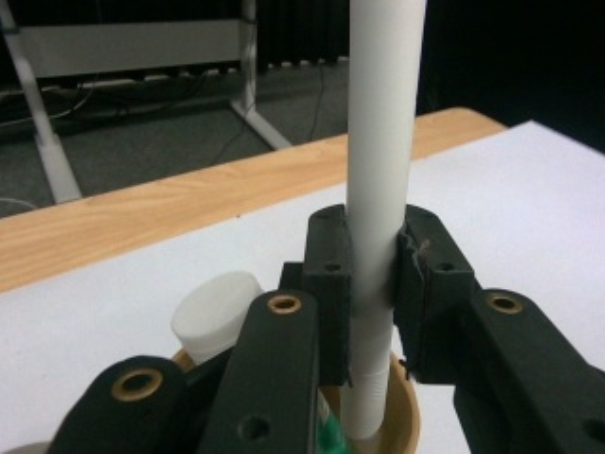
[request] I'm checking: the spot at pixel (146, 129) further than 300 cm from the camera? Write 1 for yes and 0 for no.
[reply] 0
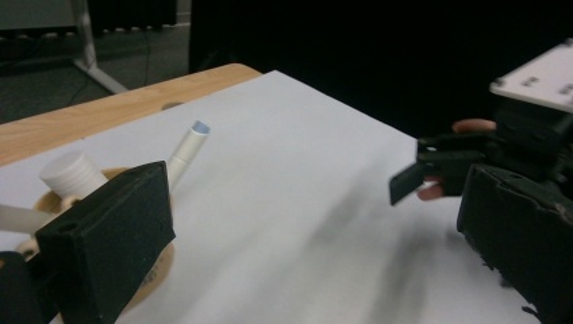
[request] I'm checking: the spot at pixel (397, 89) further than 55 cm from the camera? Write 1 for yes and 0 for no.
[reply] 1
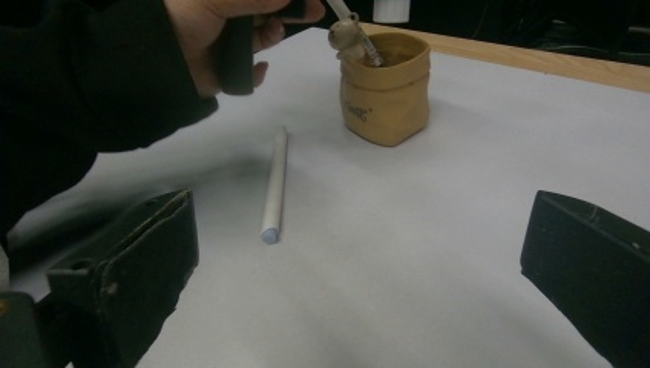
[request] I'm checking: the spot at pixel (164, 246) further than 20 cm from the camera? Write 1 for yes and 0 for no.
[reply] 0
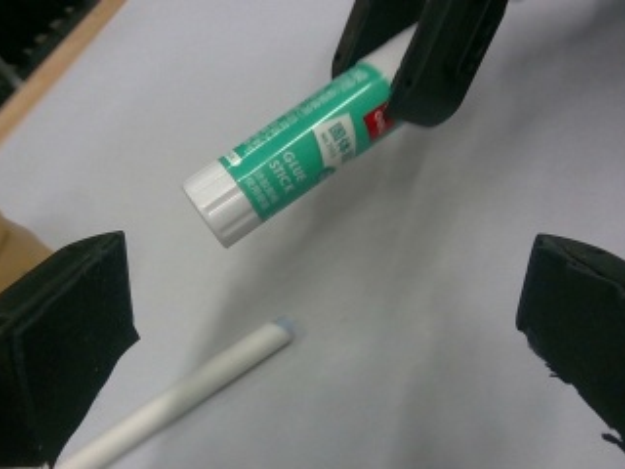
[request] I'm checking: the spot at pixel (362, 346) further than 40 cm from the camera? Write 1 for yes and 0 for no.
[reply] 0
